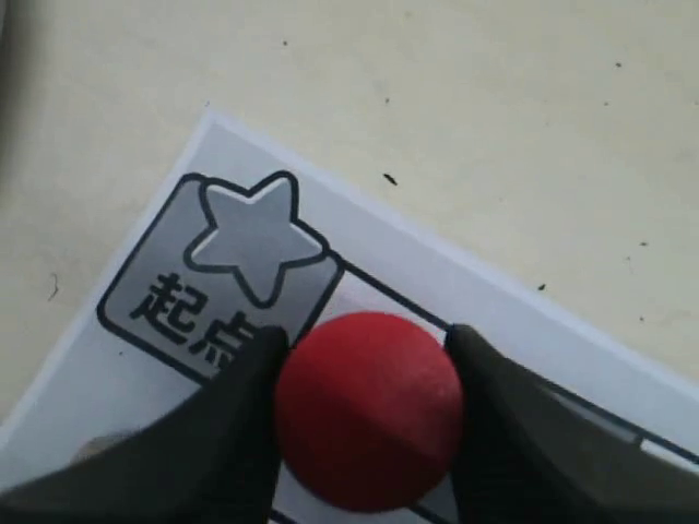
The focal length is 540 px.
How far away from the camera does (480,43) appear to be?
16.3 centimetres

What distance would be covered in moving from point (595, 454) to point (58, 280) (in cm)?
14.0

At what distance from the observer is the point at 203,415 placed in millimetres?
78

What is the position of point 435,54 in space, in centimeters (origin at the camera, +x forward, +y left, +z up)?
(16.2, -2.6, 5.6)

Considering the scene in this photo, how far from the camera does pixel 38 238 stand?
153 mm

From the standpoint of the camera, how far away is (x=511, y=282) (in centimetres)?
15.3

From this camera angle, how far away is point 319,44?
0.162 metres

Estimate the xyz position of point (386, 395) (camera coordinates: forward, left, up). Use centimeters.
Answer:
(9.5, -0.7, -2.7)

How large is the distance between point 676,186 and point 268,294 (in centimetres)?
12.2

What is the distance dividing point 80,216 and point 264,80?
0.066 metres

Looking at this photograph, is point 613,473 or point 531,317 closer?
point 613,473

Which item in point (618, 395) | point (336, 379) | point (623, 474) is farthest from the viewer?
point (618, 395)

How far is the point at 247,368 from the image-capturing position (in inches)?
3.69

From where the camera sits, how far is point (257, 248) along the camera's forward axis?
0.153 m

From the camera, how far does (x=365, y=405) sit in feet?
0.311

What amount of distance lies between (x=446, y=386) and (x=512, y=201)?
7.7cm

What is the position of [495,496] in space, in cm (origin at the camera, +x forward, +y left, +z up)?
(8.1, -2.2, -3.8)

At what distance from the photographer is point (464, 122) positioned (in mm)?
159

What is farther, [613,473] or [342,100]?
[342,100]

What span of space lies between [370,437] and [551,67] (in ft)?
0.405

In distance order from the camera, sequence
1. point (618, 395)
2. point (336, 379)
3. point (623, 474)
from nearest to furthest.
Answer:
1. point (623, 474)
2. point (336, 379)
3. point (618, 395)

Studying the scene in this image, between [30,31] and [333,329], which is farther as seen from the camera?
[30,31]

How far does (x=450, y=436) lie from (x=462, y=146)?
90mm
